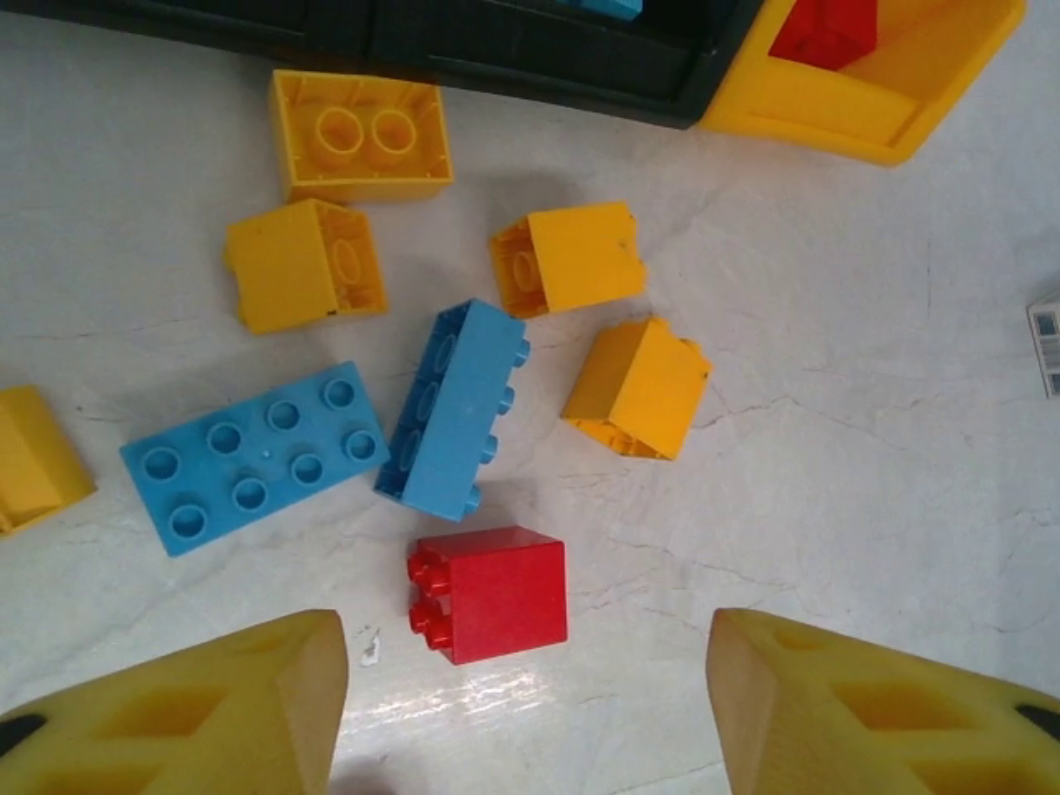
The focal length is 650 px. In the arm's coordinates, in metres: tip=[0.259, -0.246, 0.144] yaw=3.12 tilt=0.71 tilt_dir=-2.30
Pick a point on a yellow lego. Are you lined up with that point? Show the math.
Yellow lego: pixel (33, 456)
Spot straight below the gripper: (328, 537)
Offset right in the image ≈ -0.074 m
Offset up in the image ≈ 0.026 m
Image right, in the arm's axes = (cos(yaw), sin(yaw)) = (cos(3.12), sin(3.12)) = (-1.000, 0.022)
Image up, in the arm's axes = (-sin(yaw), cos(yaw)) = (-0.022, -1.000)
Move = offset right × image right + offset up × image up = -0.074 × (-1.000, 0.022) + 0.026 × (-0.022, -1.000) = (0.073, -0.028) m
New position = tip + move = (0.259, -0.246) + (0.073, -0.028) = (0.332, -0.274) m
Length of the move = √(0.073² + (-0.028)²) = 0.078 m
Lined up (within 0.02 m)? 0.078 ≥ 0.02, so no
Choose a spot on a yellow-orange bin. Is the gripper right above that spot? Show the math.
Yellow-orange bin: pixel (862, 118)
Spot straight below the gripper: (328, 537)
Offset right in the image ≈ 0.199 m
Offset up in the image ≈ 0.158 m
Image right, in the arm's axes = (cos(yaw), sin(yaw)) = (cos(3.12), sin(3.12)) = (-1.000, 0.022)
Image up, in the arm's axes = (-sin(yaw), cos(yaw)) = (-0.022, -1.000)
Move = offset right × image right + offset up × image up = 0.199 × (-1.000, 0.022) + 0.158 × (-0.022, -1.000) = (-0.202, -0.154) m
New position = tip + move = (0.259, -0.246) + (-0.202, -0.154) = (0.057, -0.400) m
Length of the move = √((-0.202)² + (-0.154)²) = 0.254 m
Lined up (within 0.02 m)? 0.254 ≥ 0.02, so no
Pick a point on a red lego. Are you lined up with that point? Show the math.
Red lego: pixel (487, 593)
Spot straight below the gripper: (328, 537)
Offset right in the image ≈ 0.039 m
Offset up in the image ≈ -0.016 m
Image right, in the arm's axes = (cos(yaw), sin(yaw)) = (cos(3.12), sin(3.12)) = (-1.000, 0.022)
Image up, in the arm's axes = (-sin(yaw), cos(yaw)) = (-0.022, -1.000)
Move = offset right × image right + offset up × image up = 0.039 × (-1.000, 0.022) + (-0.016) × (-0.022, -1.000) = (-0.039, 0.017) m
New position = tip + move = (0.259, -0.246) + (-0.039, 0.017) = (0.220, -0.229) m
Length of the move = √((-0.039)² + 0.017²) = 0.043 m
Lined up (within 0.02 m)? 0.043 ≥ 0.02, so no
